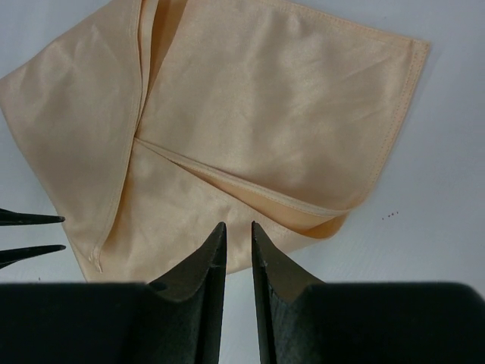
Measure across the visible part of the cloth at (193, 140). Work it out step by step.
Physical span: about 33.9 cm
Endpoints: (16, 140), (393, 140)
Apparent span = 393 - 16 = 377 px
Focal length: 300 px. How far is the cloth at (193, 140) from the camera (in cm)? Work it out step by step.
Distance = focal length * physical span / apparent span = 300 * 33.9 / 377 = 27.0 cm
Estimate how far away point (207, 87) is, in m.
0.246
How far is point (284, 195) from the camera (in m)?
0.245
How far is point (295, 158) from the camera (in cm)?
24.4
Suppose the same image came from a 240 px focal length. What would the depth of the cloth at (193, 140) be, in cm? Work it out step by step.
Distance = focal length * physical span / apparent span = 240 * 33.9 / 377 = 21.6 cm
